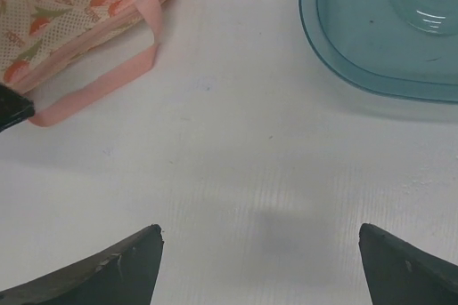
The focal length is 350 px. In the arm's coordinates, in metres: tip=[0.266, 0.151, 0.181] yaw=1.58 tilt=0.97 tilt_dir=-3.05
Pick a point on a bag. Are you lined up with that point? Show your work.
Bag: pixel (41, 21)
Going straight down, the gripper lands at: (285, 228)
Error right in the image ≈ -0.225 m
Error up in the image ≈ 0.193 m
Image right, in the arm's axes = (cos(yaw), sin(yaw)) = (cos(1.58), sin(1.58)) = (-0.009, 1.000)
Image up, in the arm's axes = (-sin(yaw), cos(yaw)) = (-1.000, -0.009)
Move = error right × image right + error up × image up = -0.225 × (-0.009, 1.000) + 0.193 × (-1.000, -0.009) = (-0.191, -0.227) m
Goal = tip + move = (0.266, 0.151) + (-0.191, -0.227) = (0.075, -0.076) m
Distance to move = √((-0.191)² + (-0.227)²) = 0.297 m
Lined up (within 0.02 m)? 0.297 ≥ 0.02, so no
